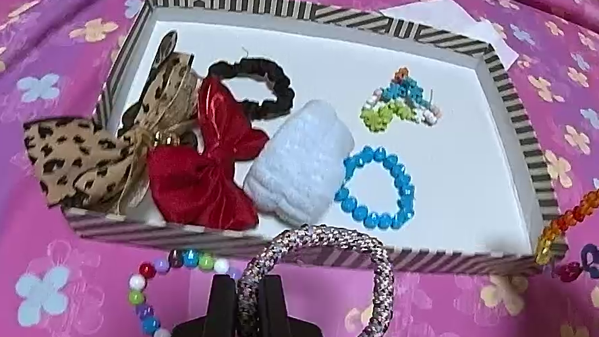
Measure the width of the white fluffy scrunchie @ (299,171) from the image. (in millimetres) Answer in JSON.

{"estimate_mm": 48}

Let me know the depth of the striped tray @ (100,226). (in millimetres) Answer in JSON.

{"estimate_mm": 225}

